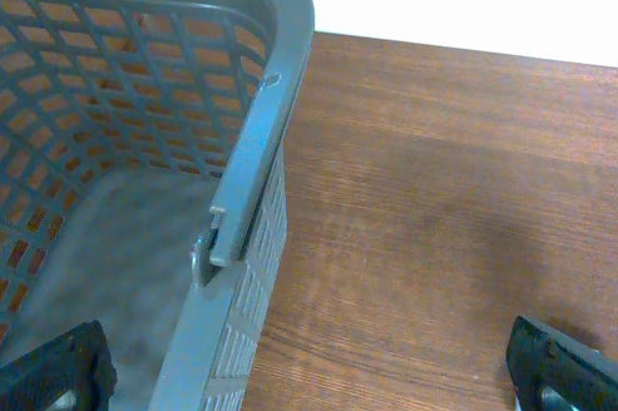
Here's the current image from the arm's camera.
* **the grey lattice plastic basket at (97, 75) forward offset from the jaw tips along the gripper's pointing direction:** 11.0 in.
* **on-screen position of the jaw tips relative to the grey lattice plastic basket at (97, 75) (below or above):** Below.
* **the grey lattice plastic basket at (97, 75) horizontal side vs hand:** Left.
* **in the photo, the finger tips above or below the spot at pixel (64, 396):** Above.
